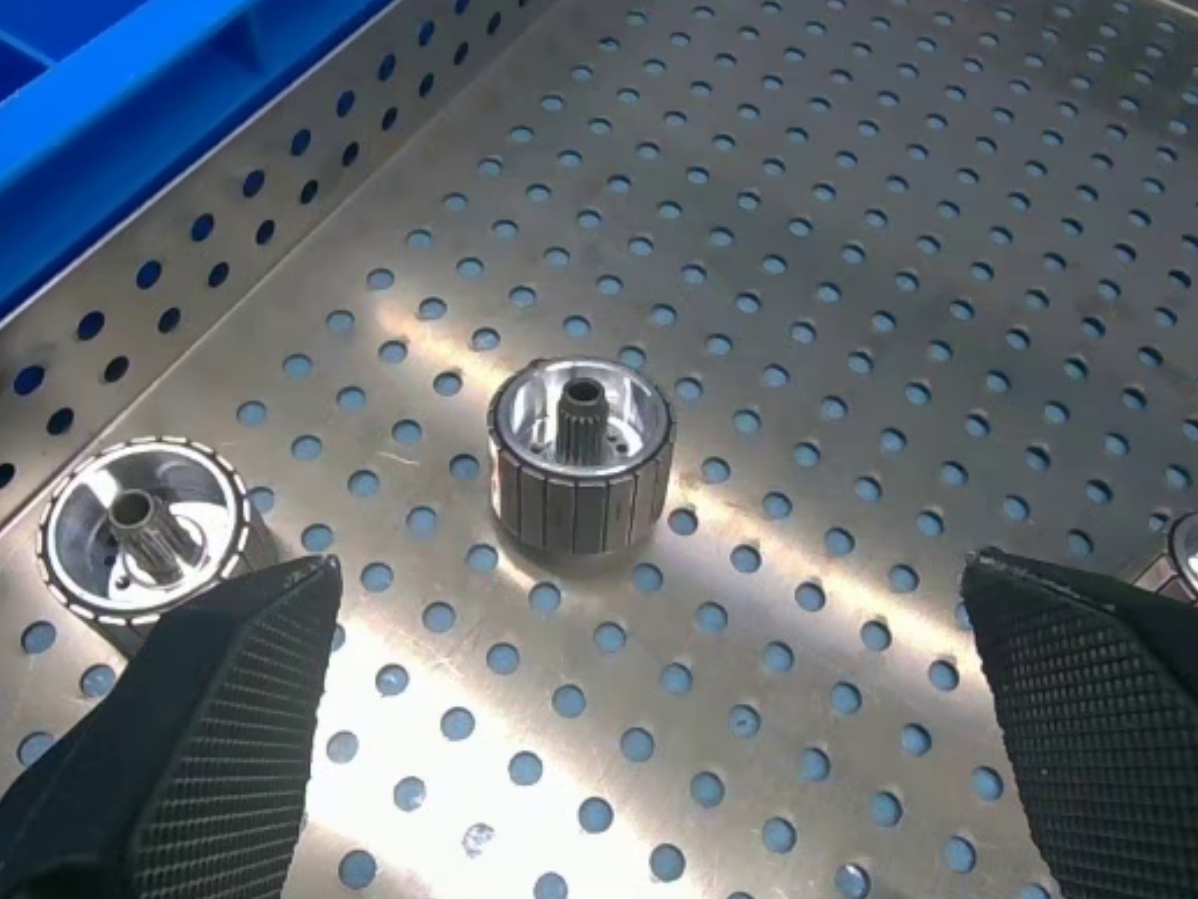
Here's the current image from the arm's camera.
### Quick one: is the metal roller seen at (578, 422) under 0.081 meters wide? Return a boolean.
True

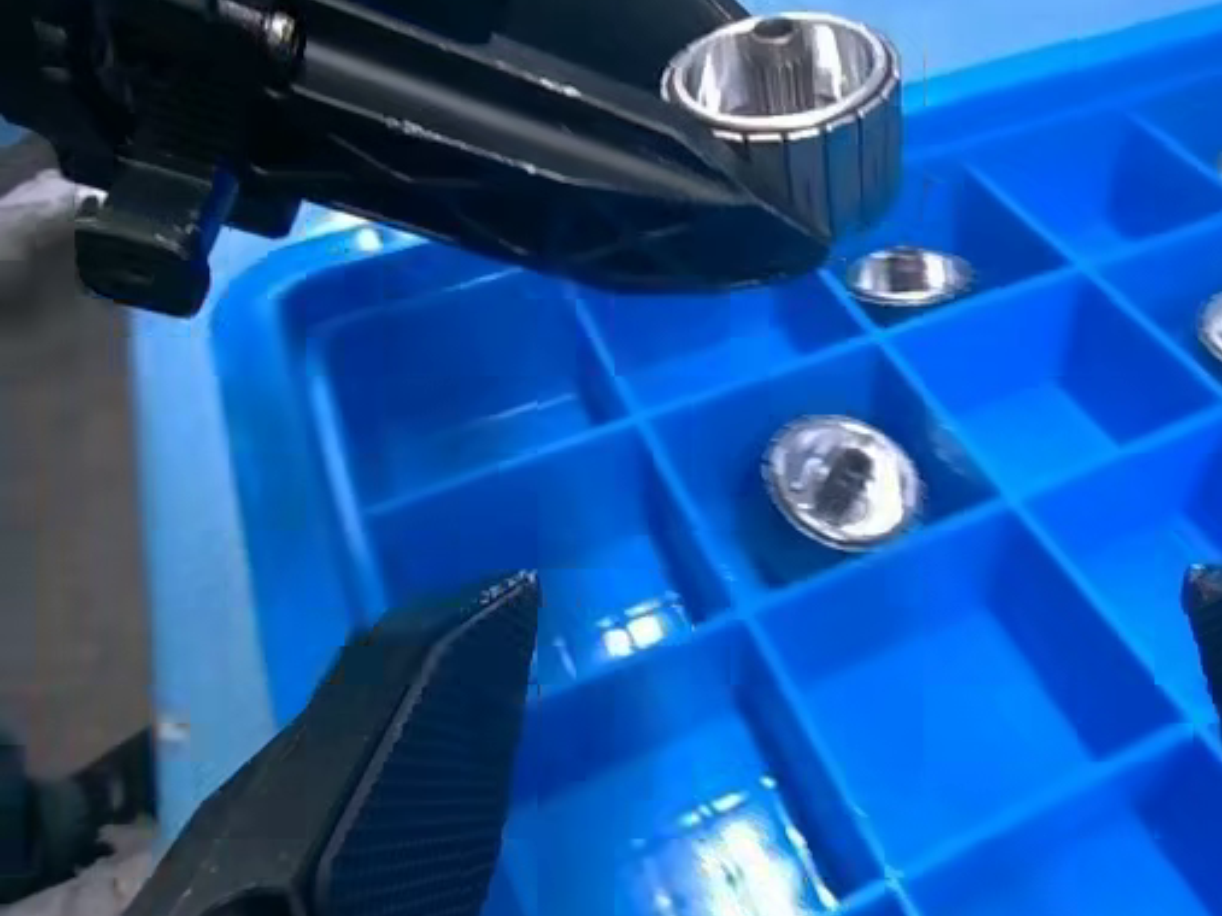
### Quick one: is the shiny roller under 0.073 meters wide? Return a boolean.
True

